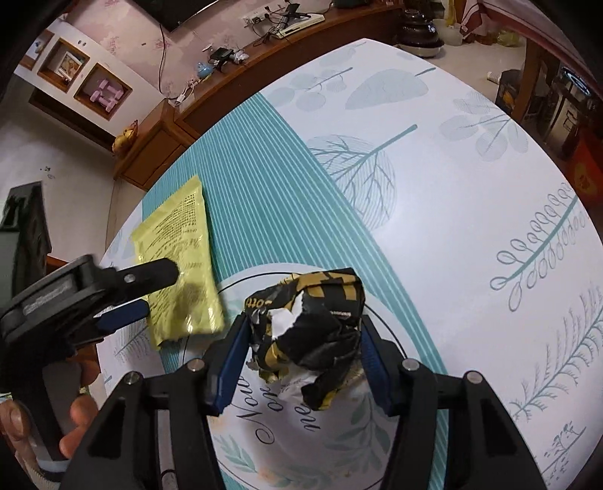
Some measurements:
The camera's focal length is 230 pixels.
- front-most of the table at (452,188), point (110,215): table at (452,188)
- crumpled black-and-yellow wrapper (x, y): (312,323)
